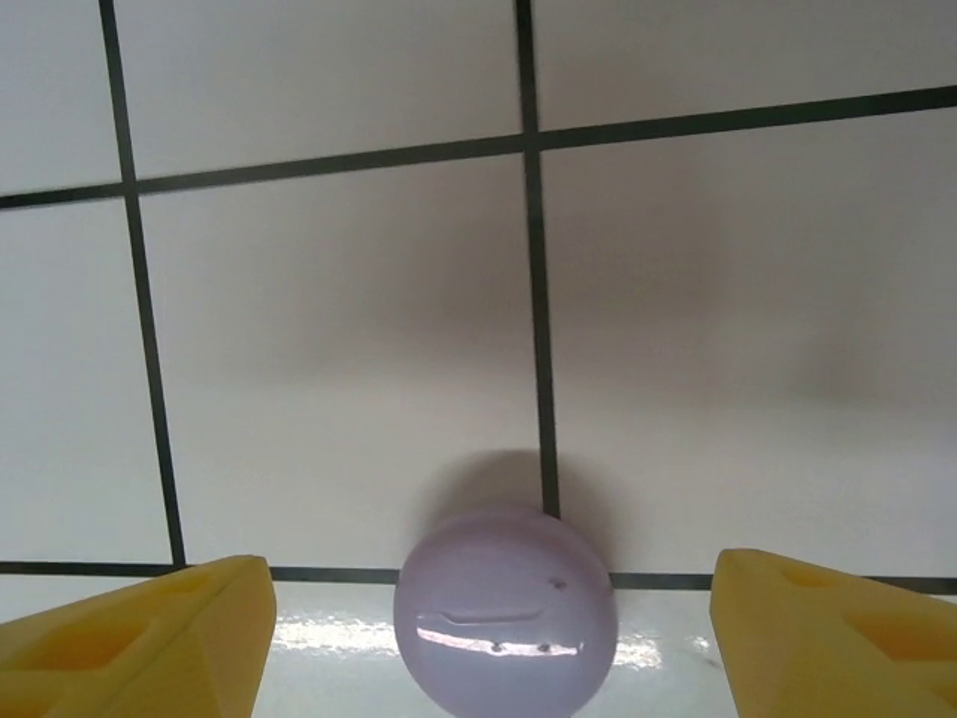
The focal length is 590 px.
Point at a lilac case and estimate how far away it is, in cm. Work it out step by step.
Location: (506, 606)
Endpoints: (394, 611), (616, 611)
Apparent size = 616 - 394 = 222 px
Actual size: about 4.9 cm
Distance from the camera = focal length * actual size / apparent size = 590 * 4.9 / 222 = 13.0 cm
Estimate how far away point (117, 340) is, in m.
0.151
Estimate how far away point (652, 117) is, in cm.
12.3
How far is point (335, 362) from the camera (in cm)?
14.2
